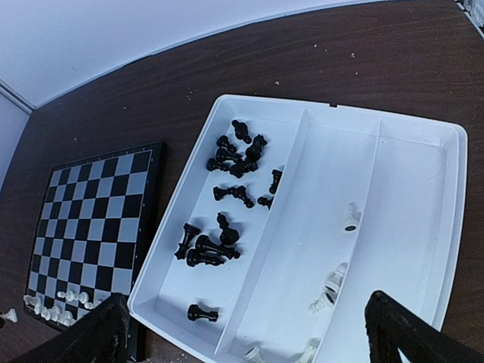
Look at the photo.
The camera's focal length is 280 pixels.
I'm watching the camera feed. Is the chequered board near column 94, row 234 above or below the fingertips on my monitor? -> above
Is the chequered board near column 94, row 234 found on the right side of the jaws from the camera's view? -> no
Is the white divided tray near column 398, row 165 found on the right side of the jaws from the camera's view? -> yes
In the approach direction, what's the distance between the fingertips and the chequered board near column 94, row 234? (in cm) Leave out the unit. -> 20.3
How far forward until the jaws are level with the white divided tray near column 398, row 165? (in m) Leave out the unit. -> 0.166
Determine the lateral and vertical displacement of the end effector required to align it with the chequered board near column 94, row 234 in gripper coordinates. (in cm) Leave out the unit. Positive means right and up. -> -20.7, -13.2
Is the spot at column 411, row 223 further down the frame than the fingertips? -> no
